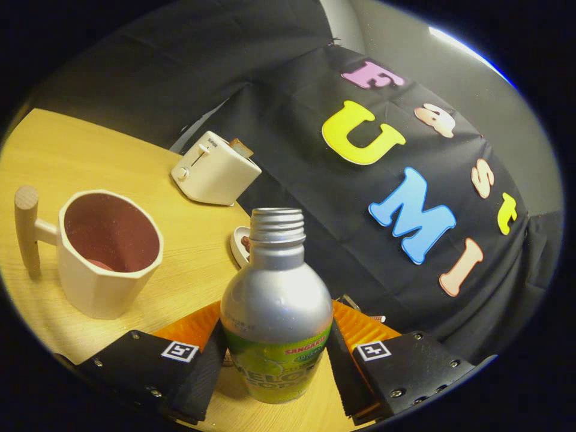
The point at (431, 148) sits 655 mm from the camera.
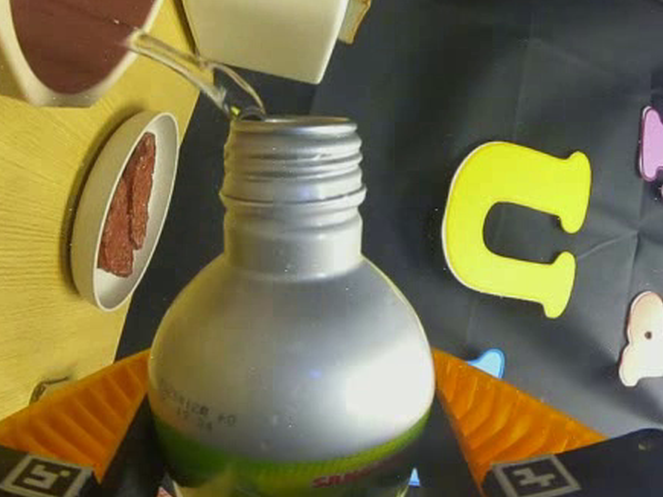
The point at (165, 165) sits 465 mm from the camera.
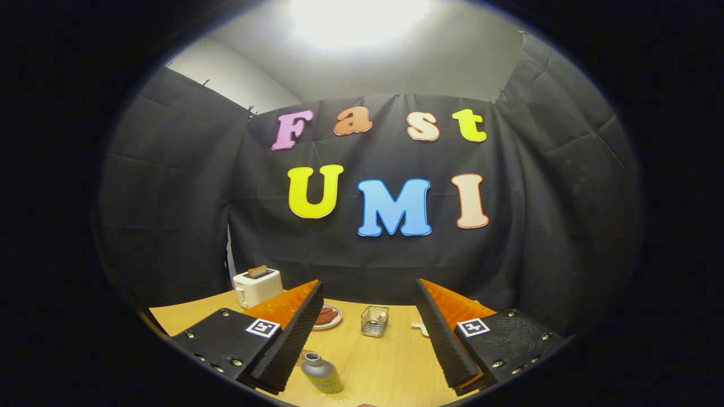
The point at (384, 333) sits 457 mm from the camera.
